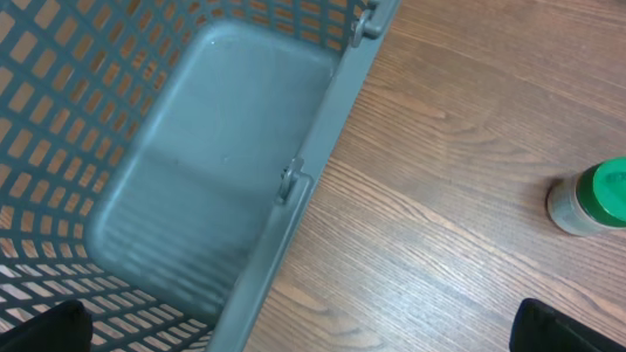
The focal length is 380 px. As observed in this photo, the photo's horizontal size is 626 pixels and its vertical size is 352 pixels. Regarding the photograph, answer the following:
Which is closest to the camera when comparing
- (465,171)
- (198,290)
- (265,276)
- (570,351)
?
(570,351)

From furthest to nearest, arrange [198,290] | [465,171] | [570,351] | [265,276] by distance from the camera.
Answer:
[465,171] > [198,290] > [265,276] > [570,351]

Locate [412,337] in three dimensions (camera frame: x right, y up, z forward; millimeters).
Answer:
(110, -180, 423)

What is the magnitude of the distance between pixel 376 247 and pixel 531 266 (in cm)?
17.5

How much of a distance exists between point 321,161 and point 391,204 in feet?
0.945

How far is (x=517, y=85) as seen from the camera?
1.661 ft

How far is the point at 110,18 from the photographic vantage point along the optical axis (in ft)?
1.196

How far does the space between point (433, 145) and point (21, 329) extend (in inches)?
18.66

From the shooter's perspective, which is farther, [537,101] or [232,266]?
[537,101]

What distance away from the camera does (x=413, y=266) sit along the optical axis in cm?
44.6

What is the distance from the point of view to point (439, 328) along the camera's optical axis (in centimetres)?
42.5

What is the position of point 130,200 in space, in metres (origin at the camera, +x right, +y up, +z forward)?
(-0.229, -0.031, 0.462)

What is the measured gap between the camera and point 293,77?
50.1 cm

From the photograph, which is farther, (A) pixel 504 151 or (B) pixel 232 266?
(A) pixel 504 151

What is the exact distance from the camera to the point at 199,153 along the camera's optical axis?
477 millimetres

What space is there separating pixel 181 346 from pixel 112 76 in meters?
0.289

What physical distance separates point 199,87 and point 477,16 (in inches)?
15.48

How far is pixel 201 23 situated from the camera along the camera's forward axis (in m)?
0.508

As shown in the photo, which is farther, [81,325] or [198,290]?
[198,290]

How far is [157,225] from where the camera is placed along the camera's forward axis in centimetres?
45.2

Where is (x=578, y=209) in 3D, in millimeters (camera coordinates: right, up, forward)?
(270, -35, 398)

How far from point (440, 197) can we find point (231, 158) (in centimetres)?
26.1

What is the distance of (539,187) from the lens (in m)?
0.466
